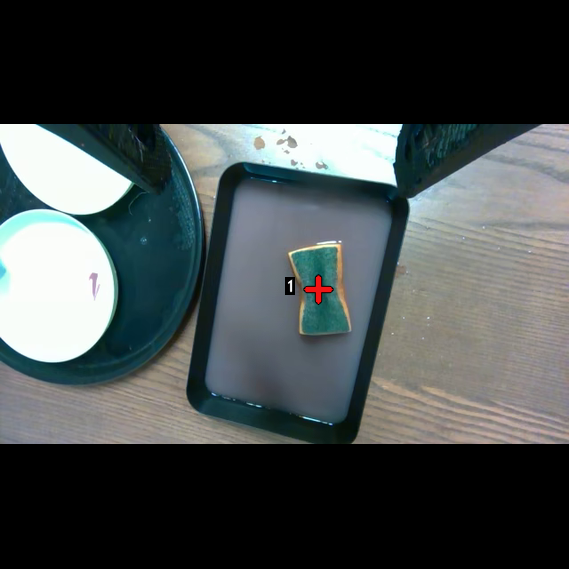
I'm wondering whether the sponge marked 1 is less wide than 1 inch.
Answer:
Nope
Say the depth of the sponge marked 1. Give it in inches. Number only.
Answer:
11.7
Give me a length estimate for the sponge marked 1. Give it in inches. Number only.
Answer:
3.7
